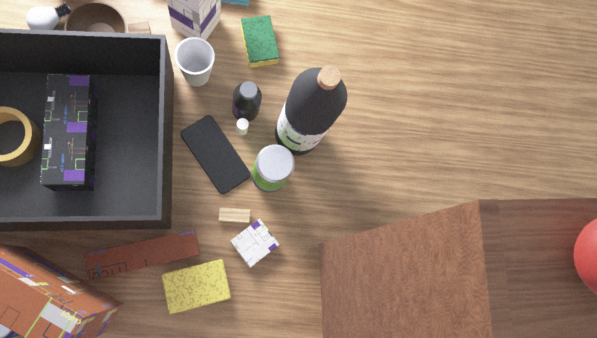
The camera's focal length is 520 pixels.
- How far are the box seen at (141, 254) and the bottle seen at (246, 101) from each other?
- 32.3 centimetres.
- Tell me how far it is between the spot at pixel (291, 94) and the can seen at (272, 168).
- 14.7 centimetres.
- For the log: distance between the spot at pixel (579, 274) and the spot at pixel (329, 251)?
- 54.9 centimetres.
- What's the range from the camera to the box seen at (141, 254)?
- 89.9 centimetres.
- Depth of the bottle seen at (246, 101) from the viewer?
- 91.8 centimetres.
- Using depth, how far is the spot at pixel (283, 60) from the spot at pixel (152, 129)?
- 29.2 centimetres.
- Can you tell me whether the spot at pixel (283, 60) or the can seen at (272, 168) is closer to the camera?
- The can seen at (272, 168).
